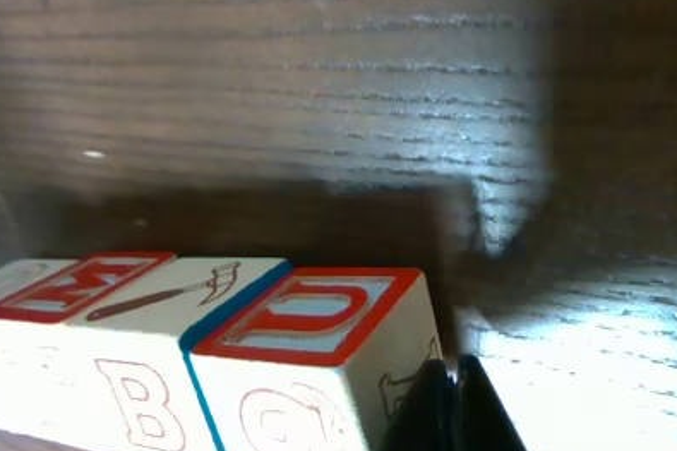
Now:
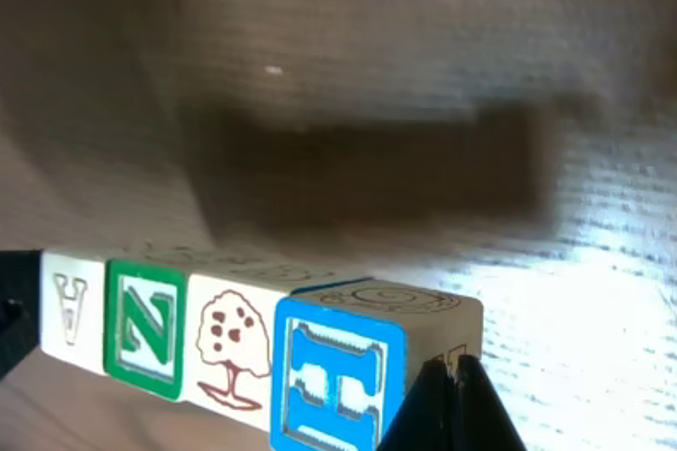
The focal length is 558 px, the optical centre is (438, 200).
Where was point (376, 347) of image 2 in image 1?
moved
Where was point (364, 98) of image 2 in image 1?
[203, 184]
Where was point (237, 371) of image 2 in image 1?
moved
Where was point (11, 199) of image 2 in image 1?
out of view
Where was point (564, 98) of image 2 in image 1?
[440, 178]
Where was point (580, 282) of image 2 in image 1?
hidden
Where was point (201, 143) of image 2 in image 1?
[32, 240]
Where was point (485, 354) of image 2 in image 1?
out of view
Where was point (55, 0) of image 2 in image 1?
out of view
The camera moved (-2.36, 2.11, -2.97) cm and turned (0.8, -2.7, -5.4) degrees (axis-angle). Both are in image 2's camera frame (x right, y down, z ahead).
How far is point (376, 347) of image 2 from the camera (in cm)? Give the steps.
Same point in image 1: it moved, so can't triangulate
Depth by eye: about 9.4 cm
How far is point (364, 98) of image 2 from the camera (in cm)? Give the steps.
Same point in image 1: (203, 184)
Lens distortion: small
Without the rotation = (203, 184) rotated by (-0.8, 2.7, 5.4) degrees = (236, 172)
Parallax in x = 236 - 364 = -128 px
Pixels from centre = 236 - 438 = -202 px
Depth = (focal length * move right - pixels from centre * move ahead) / parallax = (558 * (-2.36) - (-202) * (-2.97)) / (-128) = (-1316.88 - 599.94) / (-128) = -1916.82 / (-128) = 15.0 cm
